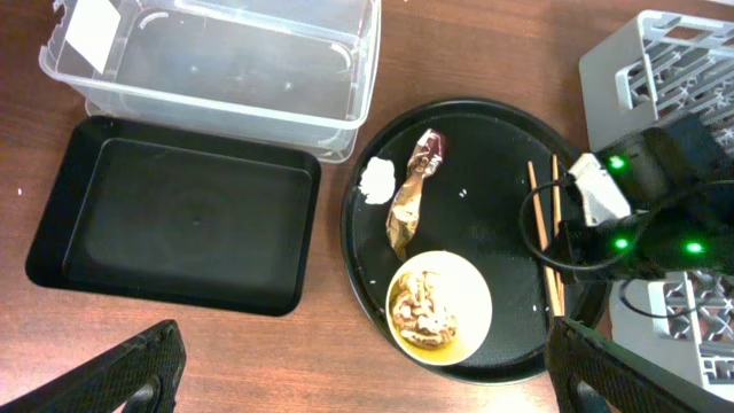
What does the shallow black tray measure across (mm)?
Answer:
193
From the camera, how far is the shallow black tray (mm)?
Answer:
426
